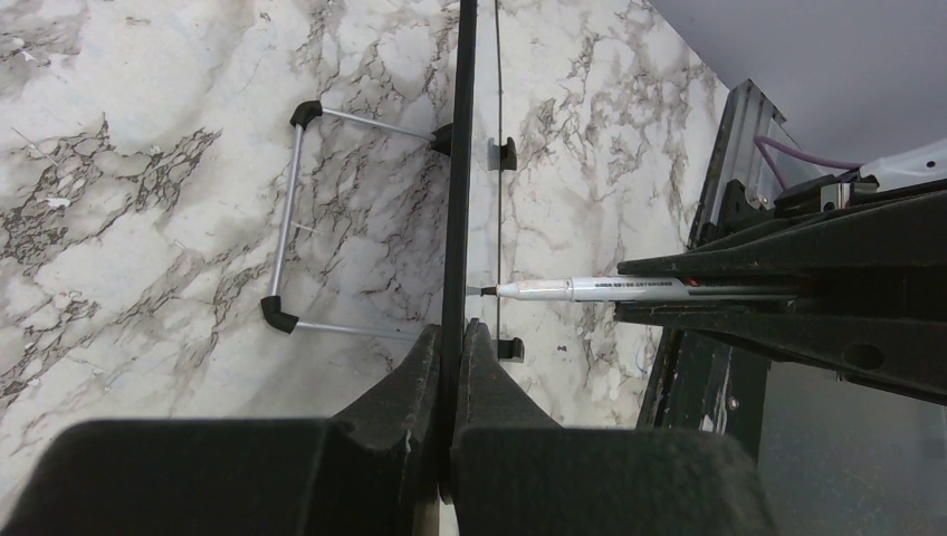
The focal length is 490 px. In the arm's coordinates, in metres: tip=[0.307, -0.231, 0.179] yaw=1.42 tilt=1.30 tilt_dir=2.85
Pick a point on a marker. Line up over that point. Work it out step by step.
Marker: pixel (617, 287)
Where the gripper would land: (332, 401)
Gap right in the picture ~ 0.068 m
Gap up in the picture ~ 0.026 m
Picture right, in the arm's axes = (cos(yaw), sin(yaw)) = (cos(1.42), sin(1.42)) = (0.150, 0.989)
Picture up, in the arm's axes = (-sin(yaw), cos(yaw)) = (-0.989, 0.150)
Move = gap right * picture right + gap up * picture up = 0.068 * (0.150, 0.989) + 0.026 * (-0.989, 0.150) = (-0.016, 0.071) m
Goal = tip + move = (0.307, -0.231) + (-0.016, 0.071) = (0.291, -0.160) m
Length of the move = sqrt((-0.016)**2 + 0.071**2) = 0.073 m
Lined up before moving (within 0.02 m)? 0.073 >= 0.02, so no
